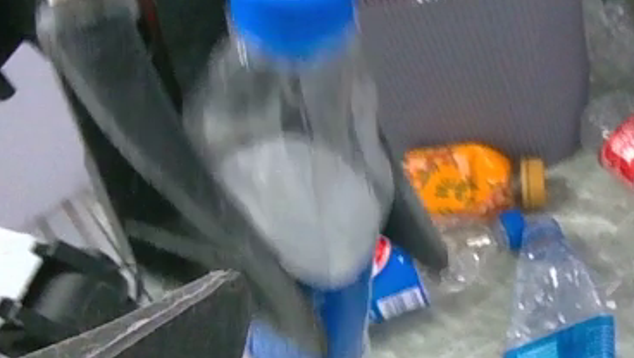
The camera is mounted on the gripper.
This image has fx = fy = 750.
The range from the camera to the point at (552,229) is 538 millimeters.
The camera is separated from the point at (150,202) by 251 millimeters.
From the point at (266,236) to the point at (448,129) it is 400 millimeters.
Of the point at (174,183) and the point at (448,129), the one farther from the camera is the point at (448,129).
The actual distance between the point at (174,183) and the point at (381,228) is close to 63 millimeters.
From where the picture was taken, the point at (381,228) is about 240 millimeters away.
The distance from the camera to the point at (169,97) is 238 millimeters.
